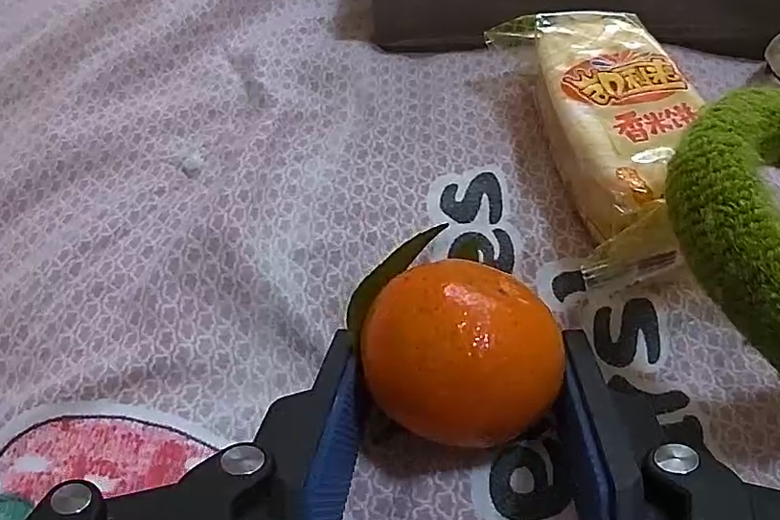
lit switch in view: no
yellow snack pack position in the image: <615, 123>
